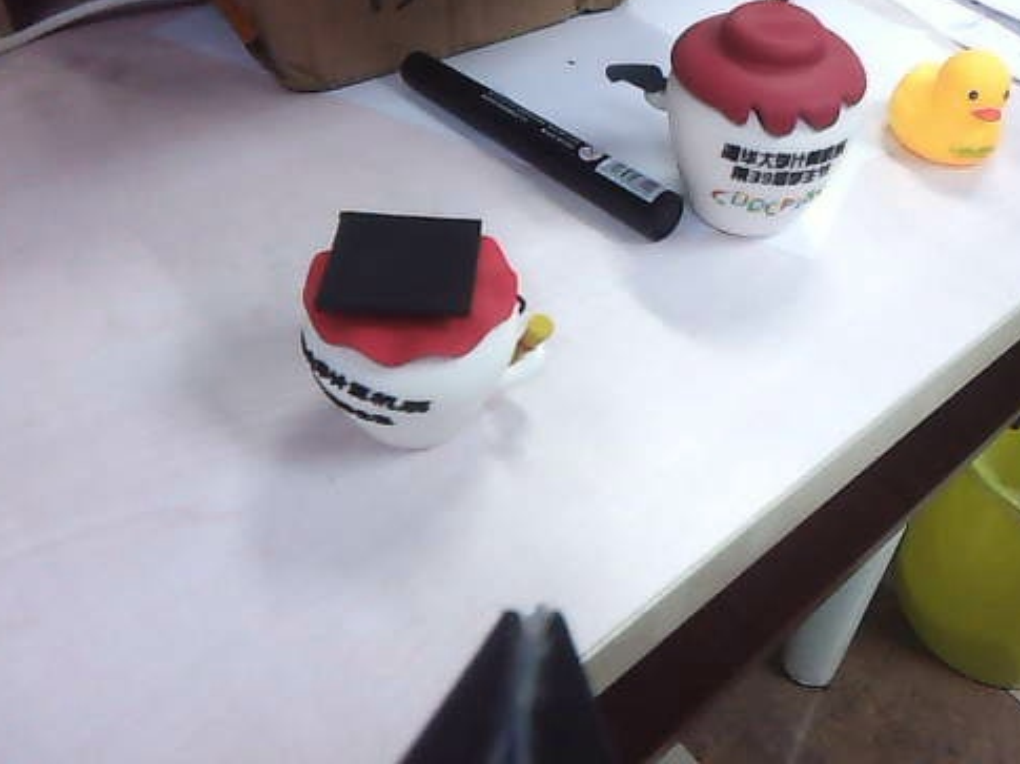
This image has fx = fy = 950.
(1) is the small yellow duck over 1 inch wide
Answer yes or no.
Solution: yes
(2) What's the straight distance from the small yellow duck @ (949,108) over to the red cap @ (764,118) (inches)?
Solution: 4.7
(3) Give me the range from the camera to the black marker. (Unit: inches)
Solution: 13.7
(4) Let me check the distance from the black hat @ (402,266) to the black marker @ (539,142). (Unit: inches)
Solution: 5.2
(5) depth check: the black hat vs the red cap, which is farther
Solution: red cap
